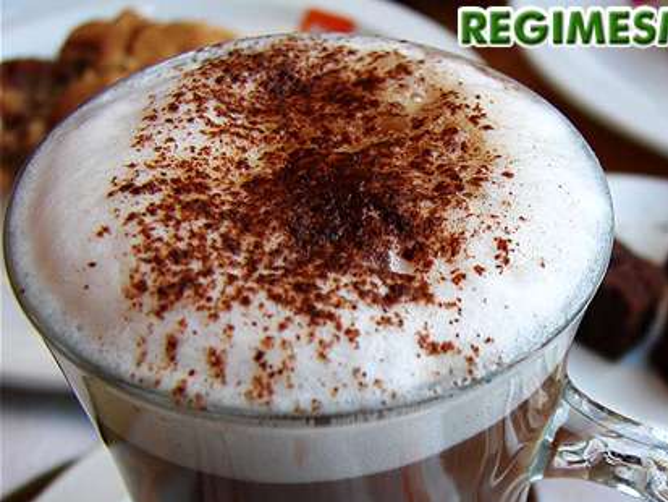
Figure out the length of the milk foam. (Unit: cm)
7.8
